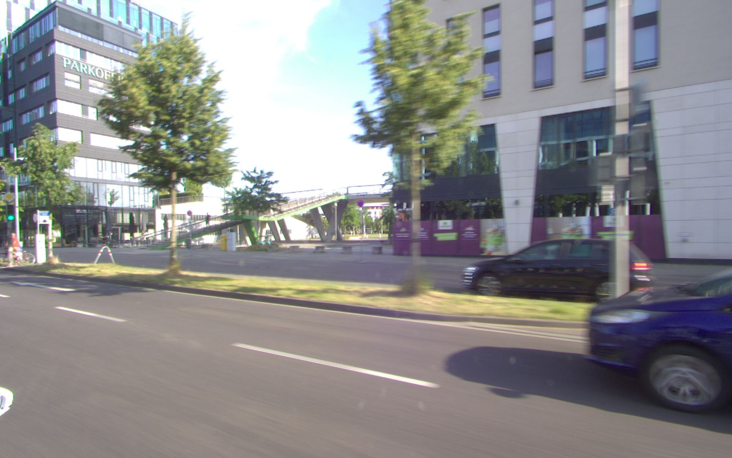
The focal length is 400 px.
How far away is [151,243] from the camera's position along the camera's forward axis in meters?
40.4

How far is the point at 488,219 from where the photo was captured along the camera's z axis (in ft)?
69.8

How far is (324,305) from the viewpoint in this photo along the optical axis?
339 inches

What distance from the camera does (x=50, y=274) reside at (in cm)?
1595

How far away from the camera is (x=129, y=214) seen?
5554 centimetres

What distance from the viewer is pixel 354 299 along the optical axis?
29.6 ft

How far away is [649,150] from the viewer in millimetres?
7109

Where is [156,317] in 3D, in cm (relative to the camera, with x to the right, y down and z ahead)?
(-403, 164, 761)

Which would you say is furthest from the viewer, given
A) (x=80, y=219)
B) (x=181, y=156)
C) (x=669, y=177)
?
(x=80, y=219)

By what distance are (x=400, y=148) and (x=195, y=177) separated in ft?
26.9

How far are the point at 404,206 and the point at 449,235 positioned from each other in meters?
3.25

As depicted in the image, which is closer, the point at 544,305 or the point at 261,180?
the point at 544,305

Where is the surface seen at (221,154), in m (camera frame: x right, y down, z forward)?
(-5.21, -2.57, 14.39)

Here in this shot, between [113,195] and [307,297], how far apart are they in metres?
66.2

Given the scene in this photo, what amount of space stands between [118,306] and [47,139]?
1532 centimetres

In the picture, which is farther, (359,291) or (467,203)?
(467,203)

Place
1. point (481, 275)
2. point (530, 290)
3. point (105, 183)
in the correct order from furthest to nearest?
point (105, 183) > point (481, 275) > point (530, 290)

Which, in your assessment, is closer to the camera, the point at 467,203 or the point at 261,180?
the point at 467,203

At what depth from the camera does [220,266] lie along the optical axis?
20.7 meters

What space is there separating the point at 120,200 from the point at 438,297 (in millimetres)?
68426

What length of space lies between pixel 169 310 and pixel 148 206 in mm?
55838

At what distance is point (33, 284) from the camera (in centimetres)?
1286

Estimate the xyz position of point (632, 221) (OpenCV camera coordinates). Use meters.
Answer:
(11.94, -0.34, 17.87)
